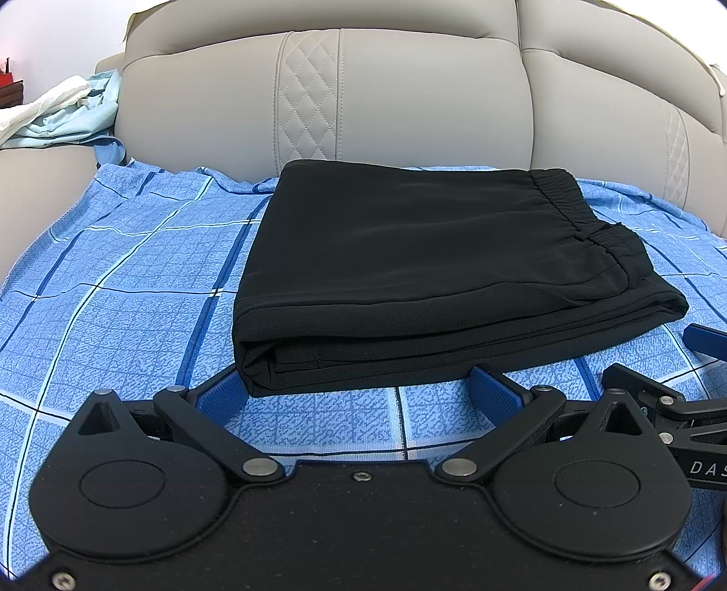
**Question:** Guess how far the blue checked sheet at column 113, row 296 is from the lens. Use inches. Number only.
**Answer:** 7.8

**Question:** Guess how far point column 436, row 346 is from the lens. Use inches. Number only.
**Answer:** 5.8

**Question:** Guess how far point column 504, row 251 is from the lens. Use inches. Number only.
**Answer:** 8.2

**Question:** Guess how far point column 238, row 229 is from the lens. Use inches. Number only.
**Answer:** 11.5

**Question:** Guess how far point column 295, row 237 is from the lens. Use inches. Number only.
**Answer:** 8.5

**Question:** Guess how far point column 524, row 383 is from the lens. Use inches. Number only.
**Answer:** 5.8

